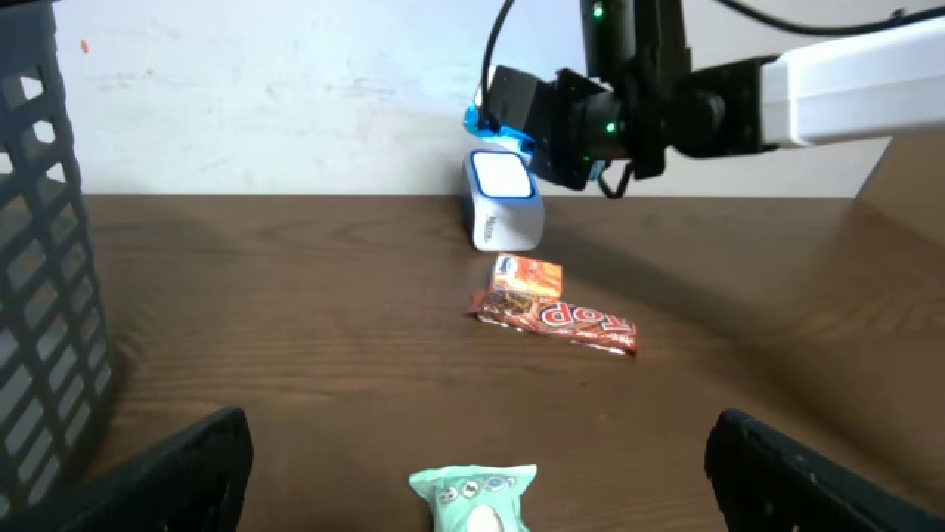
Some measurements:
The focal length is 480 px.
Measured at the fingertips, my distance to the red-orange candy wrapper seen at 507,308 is fifteen inches.
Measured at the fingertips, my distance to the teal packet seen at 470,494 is nine inches.
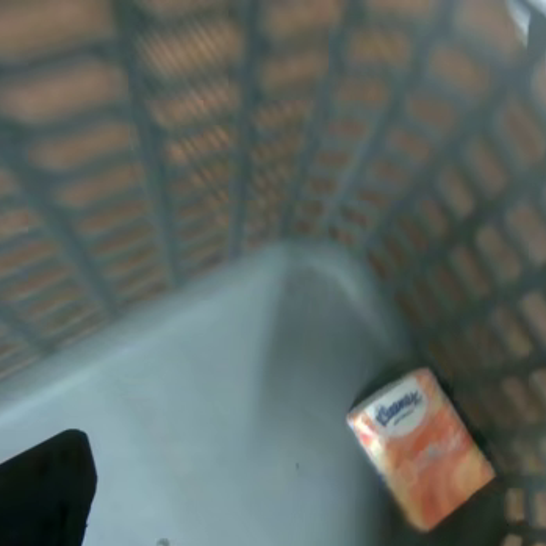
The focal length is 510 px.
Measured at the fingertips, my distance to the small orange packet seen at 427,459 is eight inches.
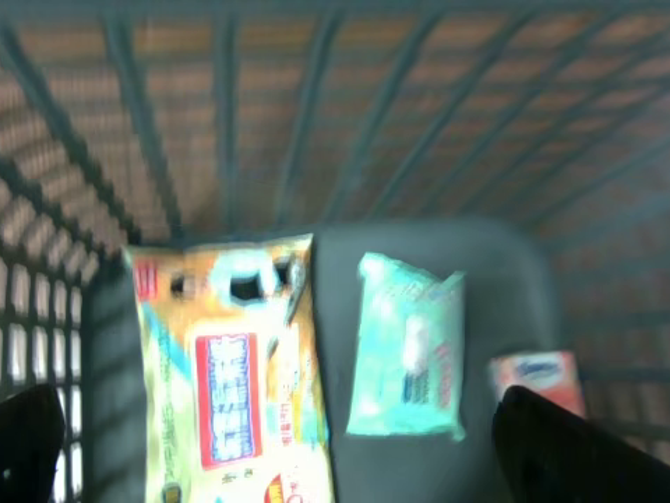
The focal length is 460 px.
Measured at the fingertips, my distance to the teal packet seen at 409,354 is ten inches.
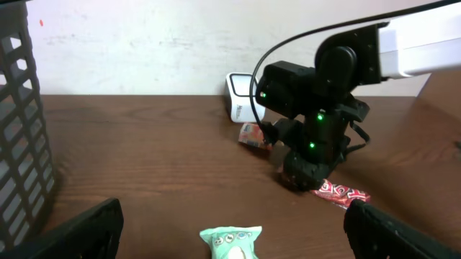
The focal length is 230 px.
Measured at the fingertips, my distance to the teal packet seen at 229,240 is nine inches.
